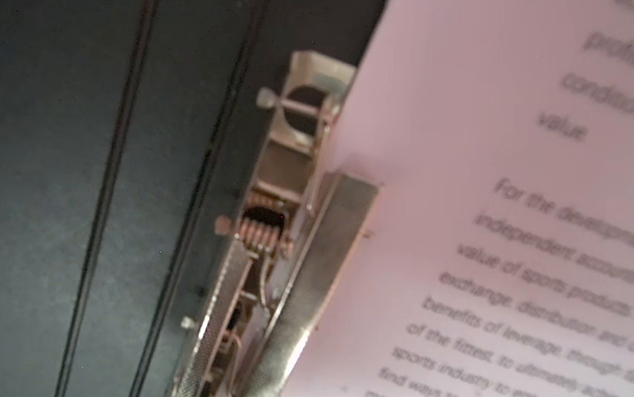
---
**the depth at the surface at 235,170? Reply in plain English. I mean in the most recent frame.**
Roughly 0.085 m.

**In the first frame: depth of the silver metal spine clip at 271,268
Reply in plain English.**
0.090 m, roughly.

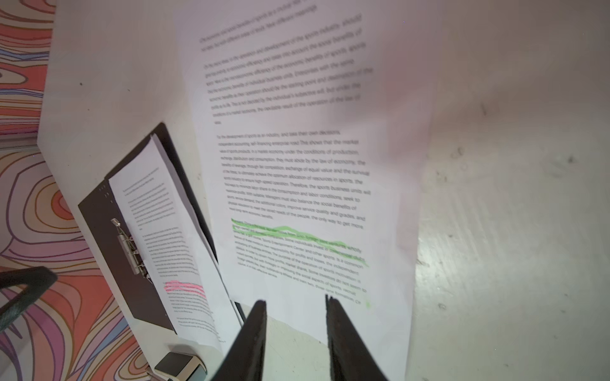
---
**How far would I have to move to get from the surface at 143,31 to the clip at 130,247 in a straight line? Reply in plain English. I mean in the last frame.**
About 0.334 m apart.

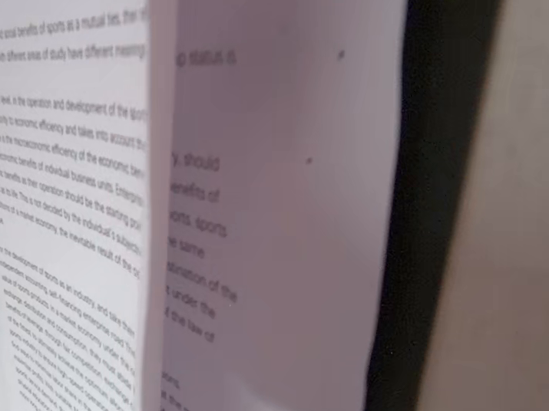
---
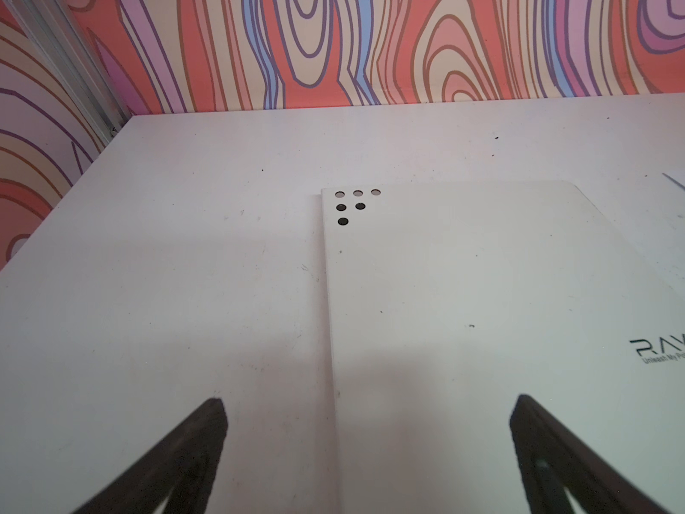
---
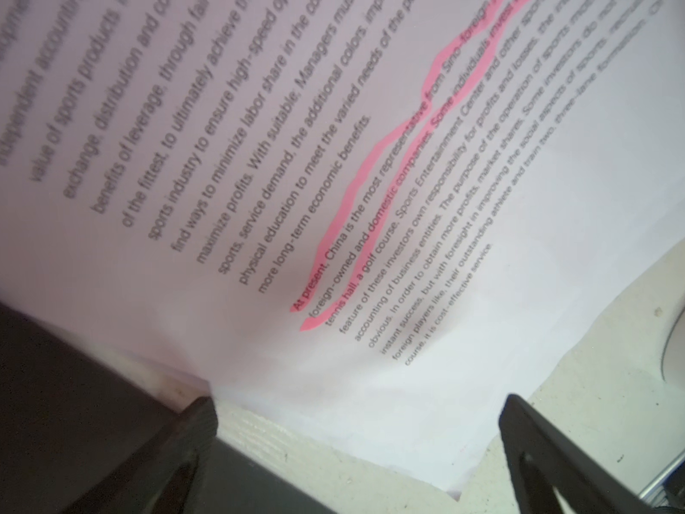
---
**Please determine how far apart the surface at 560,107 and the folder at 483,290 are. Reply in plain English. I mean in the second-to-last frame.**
Estimated: 0.322 m.

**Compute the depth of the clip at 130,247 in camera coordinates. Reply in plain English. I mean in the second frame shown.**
Depth: 0.390 m.

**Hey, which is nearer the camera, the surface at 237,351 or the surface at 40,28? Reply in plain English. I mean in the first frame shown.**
It looks like the surface at 40,28 is nearer.

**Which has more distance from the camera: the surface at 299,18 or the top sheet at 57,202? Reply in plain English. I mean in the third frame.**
My answer is the top sheet at 57,202.

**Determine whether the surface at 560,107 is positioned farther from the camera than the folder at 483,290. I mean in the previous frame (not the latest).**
Yes

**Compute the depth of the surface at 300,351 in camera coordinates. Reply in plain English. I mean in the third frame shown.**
About 0.106 m from the camera.

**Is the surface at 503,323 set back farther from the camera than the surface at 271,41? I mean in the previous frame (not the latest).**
No

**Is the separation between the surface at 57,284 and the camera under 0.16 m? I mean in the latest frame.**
Yes

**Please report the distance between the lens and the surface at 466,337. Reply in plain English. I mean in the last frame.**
I'd estimate 0.122 m.

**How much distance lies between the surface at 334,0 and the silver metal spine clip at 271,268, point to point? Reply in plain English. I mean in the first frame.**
About 0.050 m.

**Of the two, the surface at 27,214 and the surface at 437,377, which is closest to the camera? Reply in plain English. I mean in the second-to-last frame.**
The surface at 437,377, it seems.

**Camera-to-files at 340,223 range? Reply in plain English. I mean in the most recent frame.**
Roughly 0.092 m.

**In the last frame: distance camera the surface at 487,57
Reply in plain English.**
Looks like 0.087 m.

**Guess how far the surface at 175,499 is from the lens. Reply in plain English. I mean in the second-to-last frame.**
The camera is 0.081 m from the surface at 175,499.

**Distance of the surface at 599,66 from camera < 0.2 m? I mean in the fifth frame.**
Yes

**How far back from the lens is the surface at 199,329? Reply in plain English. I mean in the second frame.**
About 0.364 m.

